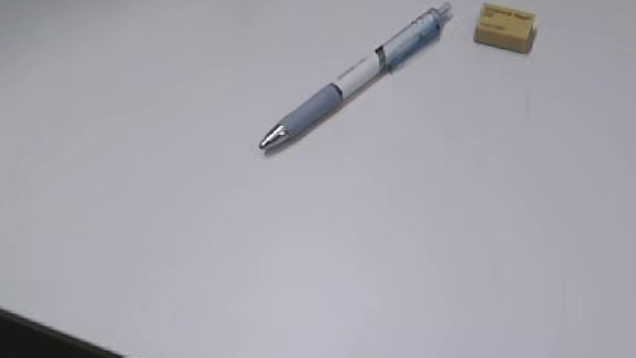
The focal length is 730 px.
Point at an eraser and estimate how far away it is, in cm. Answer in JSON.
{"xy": [503, 27], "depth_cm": 42.5}
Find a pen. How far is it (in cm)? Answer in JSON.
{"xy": [424, 30], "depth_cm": 42.6}
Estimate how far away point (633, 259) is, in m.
0.369
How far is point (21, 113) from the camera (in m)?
0.400
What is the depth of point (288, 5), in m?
0.441
